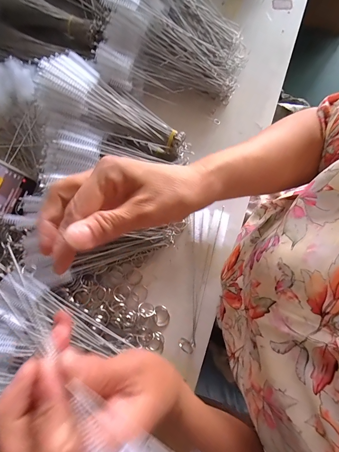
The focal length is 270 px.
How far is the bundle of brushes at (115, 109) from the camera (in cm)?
37.2
